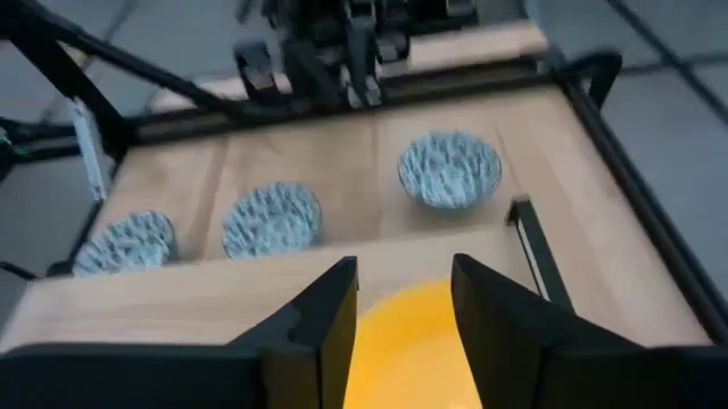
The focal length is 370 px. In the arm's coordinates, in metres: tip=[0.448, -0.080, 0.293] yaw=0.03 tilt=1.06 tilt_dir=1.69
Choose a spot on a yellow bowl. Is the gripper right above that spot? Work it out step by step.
Yellow bowl: pixel (405, 348)
Spot straight below the gripper: (416, 363)
Gap right in the picture ≈ -0.005 m
Gap up in the picture ≈ 0.007 m
Picture right, in the arm's axes = (cos(yaw), sin(yaw)) = (cos(0.03), sin(0.03)) = (1.000, 0.030)
Picture up, in the arm's axes = (-sin(yaw), cos(yaw)) = (-0.030, 1.000)
Move = gap right × picture right + gap up × picture up = -0.005 × (1.000, 0.030) + 0.007 × (-0.030, 1.000) = (-0.005, 0.007) m
Goal = tip + move = (0.448, -0.080) + (-0.005, 0.007) = (0.443, -0.073) m
Distance to move = √((-0.005)² + 0.007²) = 0.009 m
Lined up (within 0.02 m)? 0.009 < 0.02, so yes
